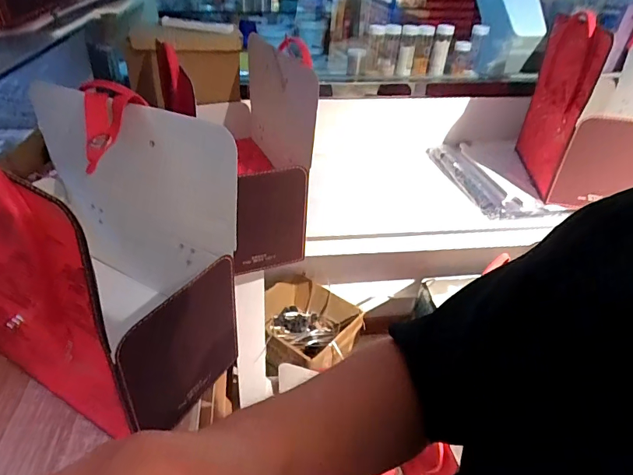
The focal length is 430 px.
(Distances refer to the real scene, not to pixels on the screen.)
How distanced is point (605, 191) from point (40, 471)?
1.21m

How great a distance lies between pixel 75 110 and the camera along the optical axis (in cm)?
56.2

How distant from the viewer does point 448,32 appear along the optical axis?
132.3cm

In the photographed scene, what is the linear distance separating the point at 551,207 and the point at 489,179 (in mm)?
167

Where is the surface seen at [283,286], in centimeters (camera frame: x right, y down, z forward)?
(-12.5, 18.1, 156.9)

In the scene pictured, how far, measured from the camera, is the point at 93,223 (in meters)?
0.68

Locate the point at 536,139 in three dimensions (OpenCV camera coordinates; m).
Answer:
(0.605, -0.271, 1.240)

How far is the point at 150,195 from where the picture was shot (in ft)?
1.95

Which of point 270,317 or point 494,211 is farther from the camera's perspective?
point 270,317

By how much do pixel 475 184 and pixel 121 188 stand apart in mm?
909

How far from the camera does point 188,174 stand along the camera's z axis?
0.53 metres

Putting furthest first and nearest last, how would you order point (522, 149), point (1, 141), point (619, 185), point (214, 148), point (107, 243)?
point (522, 149)
point (619, 185)
point (1, 141)
point (107, 243)
point (214, 148)

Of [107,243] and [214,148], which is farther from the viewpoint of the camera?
[107,243]

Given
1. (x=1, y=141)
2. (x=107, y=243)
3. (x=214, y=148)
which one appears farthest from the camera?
(x=1, y=141)

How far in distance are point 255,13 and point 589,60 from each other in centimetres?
189.8

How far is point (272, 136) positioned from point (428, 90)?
21.81 inches

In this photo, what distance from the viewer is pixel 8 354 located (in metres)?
0.60

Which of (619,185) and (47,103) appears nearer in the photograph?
(47,103)

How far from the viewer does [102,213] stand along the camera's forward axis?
664mm

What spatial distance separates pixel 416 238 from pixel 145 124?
76.3 centimetres

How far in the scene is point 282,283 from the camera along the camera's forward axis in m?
1.56

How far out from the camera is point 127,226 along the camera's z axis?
0.65 metres

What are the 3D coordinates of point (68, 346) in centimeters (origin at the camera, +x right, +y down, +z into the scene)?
(-27.3, 12.1, 45.9)
